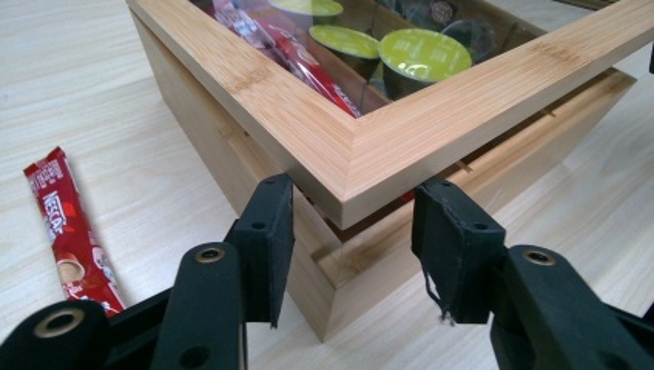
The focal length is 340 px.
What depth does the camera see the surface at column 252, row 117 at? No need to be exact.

About 10cm.

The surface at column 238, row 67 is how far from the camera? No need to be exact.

The surface at column 238, row 67 sits about 13cm away.

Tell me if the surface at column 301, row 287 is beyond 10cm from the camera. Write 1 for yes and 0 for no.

1

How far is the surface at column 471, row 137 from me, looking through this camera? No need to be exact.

Maybe 10cm.

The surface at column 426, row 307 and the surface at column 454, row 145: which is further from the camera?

The surface at column 426, row 307 is more distant.

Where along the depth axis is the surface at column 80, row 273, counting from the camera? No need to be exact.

Looks like 17cm.

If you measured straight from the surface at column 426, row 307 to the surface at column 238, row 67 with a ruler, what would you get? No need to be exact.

Straight line: 15cm.

